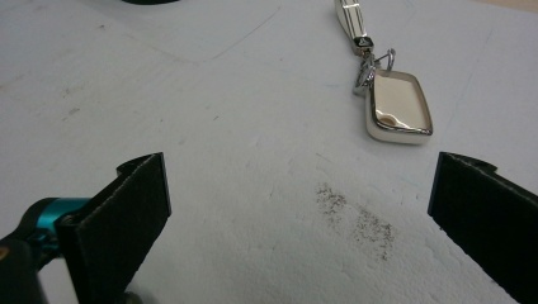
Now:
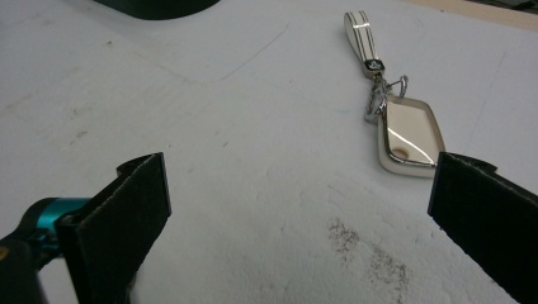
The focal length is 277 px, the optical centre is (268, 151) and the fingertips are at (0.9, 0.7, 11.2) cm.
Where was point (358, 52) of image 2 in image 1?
[348, 30]
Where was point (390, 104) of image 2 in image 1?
[377, 77]
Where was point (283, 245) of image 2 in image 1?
[272, 209]
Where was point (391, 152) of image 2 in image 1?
[378, 120]
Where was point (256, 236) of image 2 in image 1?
[246, 201]
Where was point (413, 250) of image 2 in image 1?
[398, 211]
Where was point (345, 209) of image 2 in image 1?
[333, 175]
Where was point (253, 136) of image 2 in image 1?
[243, 109]
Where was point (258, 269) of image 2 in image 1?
[246, 231]
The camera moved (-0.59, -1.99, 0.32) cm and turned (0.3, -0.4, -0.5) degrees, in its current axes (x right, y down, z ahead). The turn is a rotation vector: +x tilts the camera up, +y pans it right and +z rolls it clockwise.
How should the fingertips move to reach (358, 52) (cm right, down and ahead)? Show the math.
Match in image 1: (348, 30)
Lens distortion: small
Corrected for the turn = (348, 30) rotated by (-0.3, 0.4, 0.5) degrees = (351, 32)
Parallax in y = 32 - 52 = -20 px
Pixels from centre = 32 - 151 = -119 px
Depth = (focal length · move down - pixels from centre · move ahead) / parallax = (277 · (-1.99) - (-119) · 0.32) / (-20) = (-551.23 - (-38.08)) / (-20) = -513.15 / (-20) = 25.7 cm
Right of the camera = (x - centre x) · depth / focal length = (358 - 268) · 25.7 / 277 = 8.4 cm
Down from the camera = (y - centre y) · depth / focal length = (52 - 151) · 25.7 / 277 = -9.2 cm
From the fingertips = (right, down, depth) - fingertips = (8.4, -9.2, 25.7) - (0.9, 0.7, 11.2) = (7.5, -9.9, 14.5) cm
Between the fingers? no
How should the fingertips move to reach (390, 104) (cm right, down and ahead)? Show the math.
Match in image 1: (377, 77)
Lens distortion: small
Corrected for the turn = (377, 77) rotated by (-0.3, 0.4, 0.5) degrees = (380, 79)
Parallax in y = 79 - 104 = -25 px
Pixels from centre = 79 - 151 = -72 px
Depth = (focal length · move down - pixels from centre · move ahead) / parallax = (277 · (-1.99) - (-72) · 0.32) / (-25) = (-551.23 - (-23.04)) / (-25) = -528.19 / (-25) = 21.1 cm
Right of the camera = (x - centre x) · depth / focal length = (390 - 268) · 21.1 / 277 = 9.3 cm
Down from the camera = (y - centre y) · depth / focal length = (104 - 151) · 21.1 / 277 = -3.6 cm
From the fingertips = (right, down, depth) - fingertips = (9.3, -3.6, 21.1) - (0.9, 0.7, 11.2) = (8.4, -4.3, 9.9) cm
Between the fingers? no
